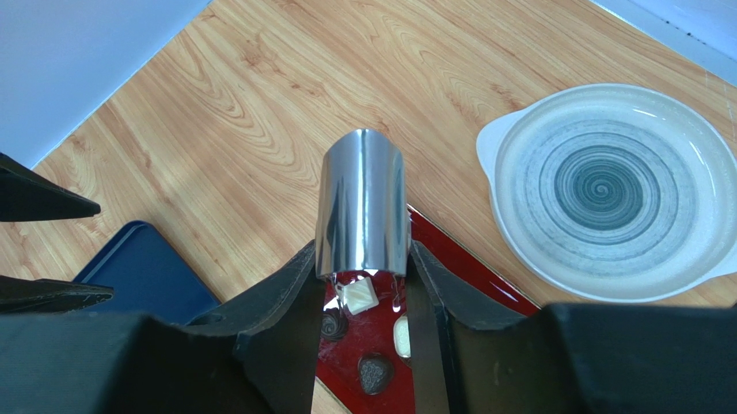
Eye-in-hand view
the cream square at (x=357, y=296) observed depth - 0.32 m
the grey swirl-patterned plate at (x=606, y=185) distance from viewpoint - 0.32 m
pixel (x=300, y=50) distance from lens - 0.42 m
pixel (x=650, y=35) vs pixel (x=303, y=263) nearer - Pixel (x=303, y=263)
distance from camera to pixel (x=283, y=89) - 0.41 m
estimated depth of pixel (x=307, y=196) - 0.38 m
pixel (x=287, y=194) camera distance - 0.38 m
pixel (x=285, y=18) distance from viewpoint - 0.43 m
